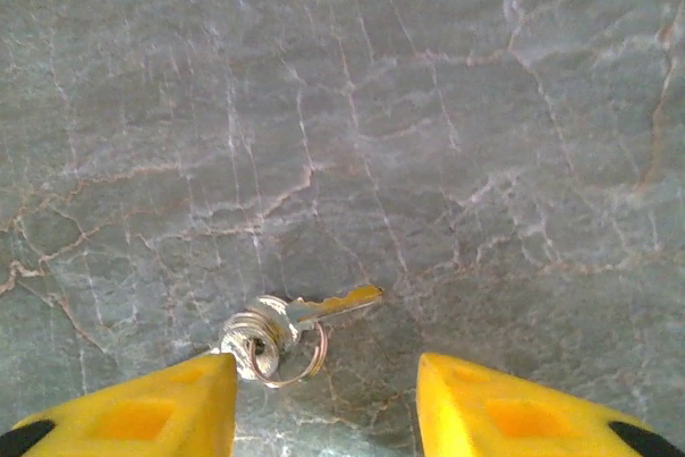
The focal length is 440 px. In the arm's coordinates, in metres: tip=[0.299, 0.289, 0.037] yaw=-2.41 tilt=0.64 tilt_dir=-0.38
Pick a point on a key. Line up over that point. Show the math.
Key: pixel (336, 304)
Going straight down, the gripper lands at: (351, 356)
Error right in the image ≈ -0.004 m
Error up in the image ≈ 0.013 m
Image right, in the arm's axes = (cos(yaw), sin(yaw)) = (cos(-2.41), sin(-2.41)) = (-0.744, -0.668)
Image up, in the arm's axes = (-sin(yaw), cos(yaw)) = (0.668, -0.744)
Move = error right × image right + error up × image up = -0.004 × (-0.744, -0.668) + 0.013 × (0.668, -0.744) = (0.012, -0.007) m
Goal = tip + move = (0.299, 0.289) + (0.012, -0.007) = (0.311, 0.282) m
Distance to move = √(0.012² + (-0.007)²) = 0.014 m
Lined up already (within 0.02 m)? 0.014 < 0.02, so yes
